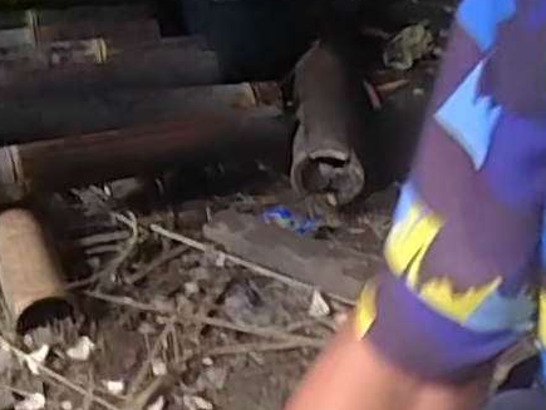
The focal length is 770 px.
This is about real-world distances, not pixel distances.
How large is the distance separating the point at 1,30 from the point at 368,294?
1.064 m

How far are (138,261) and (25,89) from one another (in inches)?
12.17

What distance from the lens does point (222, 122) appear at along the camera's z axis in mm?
1129

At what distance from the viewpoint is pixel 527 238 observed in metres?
0.280

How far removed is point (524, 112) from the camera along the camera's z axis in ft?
0.841

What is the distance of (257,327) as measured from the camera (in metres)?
0.920

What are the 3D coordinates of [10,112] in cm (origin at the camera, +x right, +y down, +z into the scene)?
(-37.0, -13.1, 104.8)

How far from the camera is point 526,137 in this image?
0.852ft

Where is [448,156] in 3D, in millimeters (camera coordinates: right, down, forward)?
(62, -18, 294)

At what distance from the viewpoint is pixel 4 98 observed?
105.3 cm

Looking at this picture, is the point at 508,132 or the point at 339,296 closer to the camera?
the point at 508,132

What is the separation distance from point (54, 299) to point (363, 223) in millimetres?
453

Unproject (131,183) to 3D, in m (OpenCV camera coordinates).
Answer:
(-0.206, -0.031, 1.109)

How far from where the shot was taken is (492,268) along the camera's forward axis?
0.294 metres

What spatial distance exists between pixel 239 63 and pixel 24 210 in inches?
21.99

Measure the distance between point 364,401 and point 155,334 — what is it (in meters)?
0.592

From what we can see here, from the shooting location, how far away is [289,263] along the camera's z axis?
1015 mm

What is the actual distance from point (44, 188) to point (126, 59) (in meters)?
0.334

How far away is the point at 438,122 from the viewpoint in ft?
0.957
